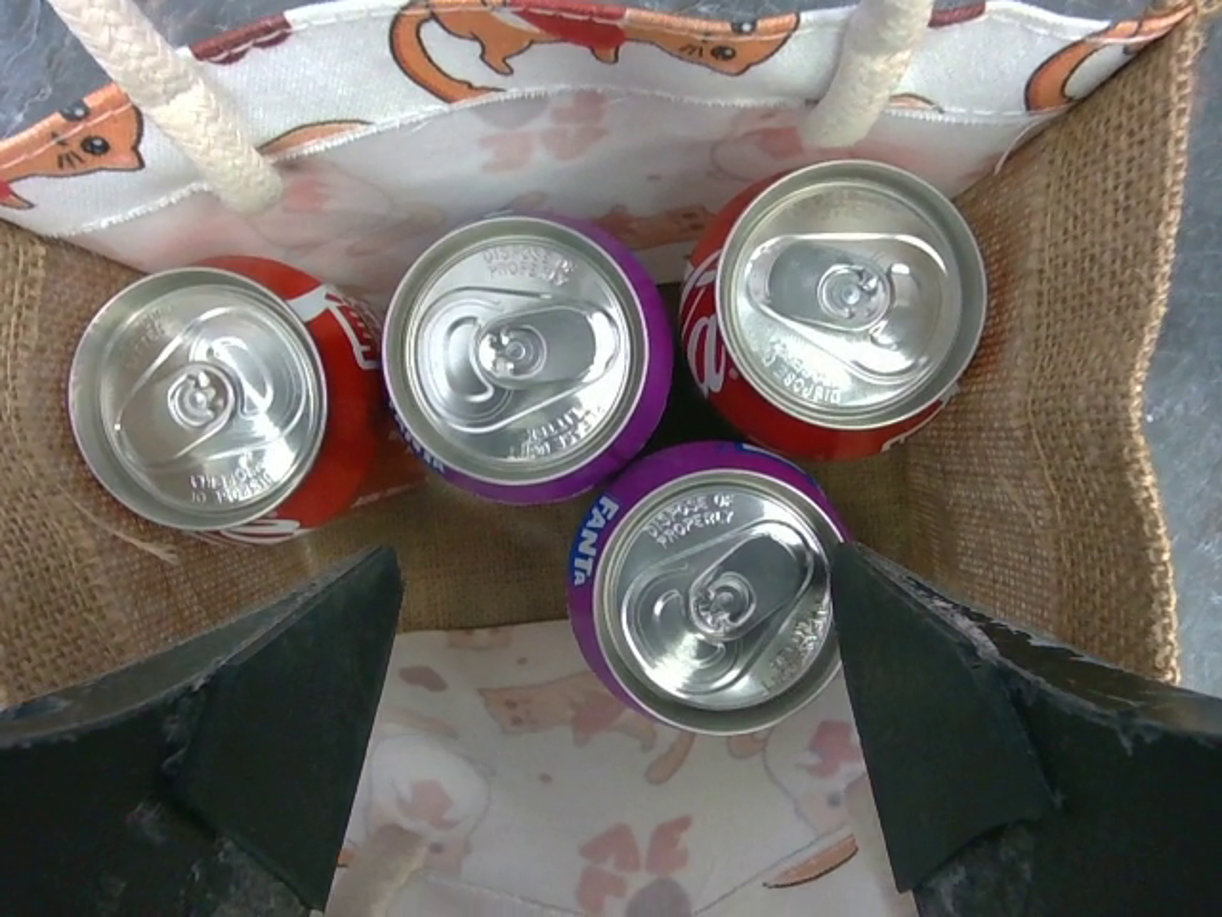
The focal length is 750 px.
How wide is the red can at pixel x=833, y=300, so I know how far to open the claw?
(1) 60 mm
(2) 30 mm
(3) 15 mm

1

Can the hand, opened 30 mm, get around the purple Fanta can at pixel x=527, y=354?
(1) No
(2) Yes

1

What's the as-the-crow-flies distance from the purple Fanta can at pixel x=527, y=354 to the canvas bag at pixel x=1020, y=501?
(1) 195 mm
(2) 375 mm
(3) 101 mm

3

